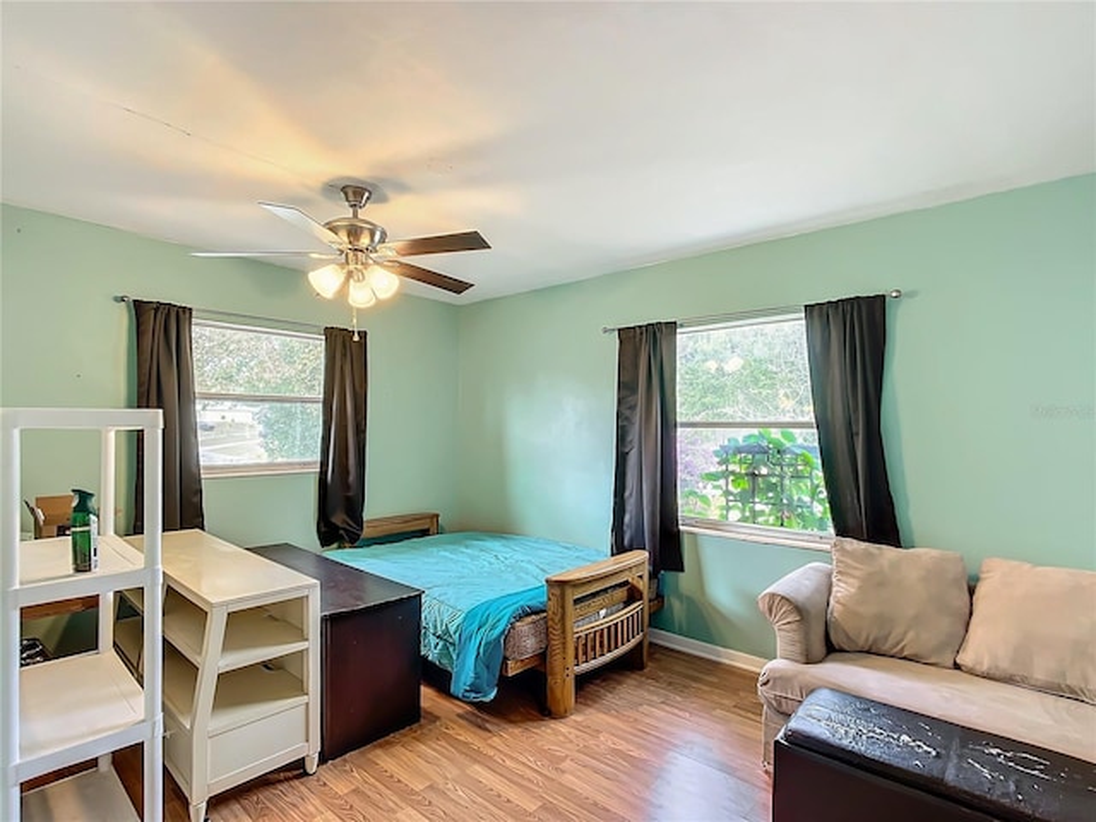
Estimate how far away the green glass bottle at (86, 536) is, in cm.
128.2
